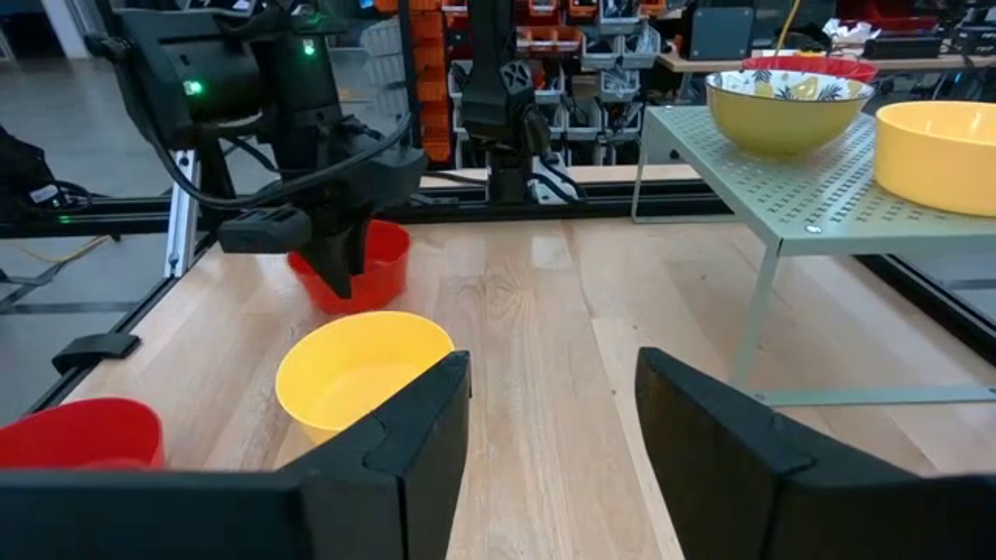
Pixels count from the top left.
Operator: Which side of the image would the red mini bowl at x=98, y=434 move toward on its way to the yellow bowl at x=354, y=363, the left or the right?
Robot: right
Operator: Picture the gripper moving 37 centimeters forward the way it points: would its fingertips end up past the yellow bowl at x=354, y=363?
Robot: yes
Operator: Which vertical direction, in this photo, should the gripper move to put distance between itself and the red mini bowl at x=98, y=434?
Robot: up
